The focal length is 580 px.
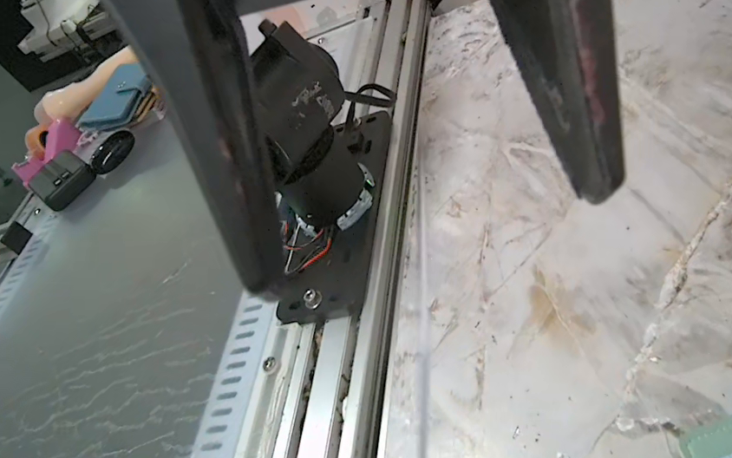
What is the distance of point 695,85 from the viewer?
385 mm

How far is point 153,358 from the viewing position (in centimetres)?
49.6

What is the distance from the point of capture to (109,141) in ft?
2.451

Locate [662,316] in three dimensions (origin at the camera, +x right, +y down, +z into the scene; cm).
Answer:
(16.2, 4.4, 30.9)

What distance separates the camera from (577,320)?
1.092 feet

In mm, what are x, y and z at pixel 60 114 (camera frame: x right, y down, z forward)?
(-416, -153, 836)

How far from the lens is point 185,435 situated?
43.1 centimetres

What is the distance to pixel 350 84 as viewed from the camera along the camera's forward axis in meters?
0.600

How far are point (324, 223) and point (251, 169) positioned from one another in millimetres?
361

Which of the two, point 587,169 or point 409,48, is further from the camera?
point 409,48

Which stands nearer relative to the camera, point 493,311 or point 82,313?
point 493,311

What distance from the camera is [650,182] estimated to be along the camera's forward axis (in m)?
0.359

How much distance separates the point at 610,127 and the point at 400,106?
0.448m

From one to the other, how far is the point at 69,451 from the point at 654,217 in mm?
449

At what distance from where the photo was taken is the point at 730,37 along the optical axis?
0.393 meters

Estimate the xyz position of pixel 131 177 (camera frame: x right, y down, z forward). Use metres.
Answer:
(-0.273, -0.061, 0.717)

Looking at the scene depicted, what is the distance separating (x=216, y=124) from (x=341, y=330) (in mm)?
334

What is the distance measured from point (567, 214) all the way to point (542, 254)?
0.032 m

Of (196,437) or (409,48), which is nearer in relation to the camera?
(196,437)

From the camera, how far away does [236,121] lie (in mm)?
102

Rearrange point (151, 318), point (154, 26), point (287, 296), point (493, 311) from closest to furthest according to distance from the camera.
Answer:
point (154, 26)
point (493, 311)
point (287, 296)
point (151, 318)

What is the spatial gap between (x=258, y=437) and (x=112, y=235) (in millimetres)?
347

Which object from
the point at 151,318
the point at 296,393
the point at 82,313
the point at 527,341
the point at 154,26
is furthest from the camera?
the point at 82,313
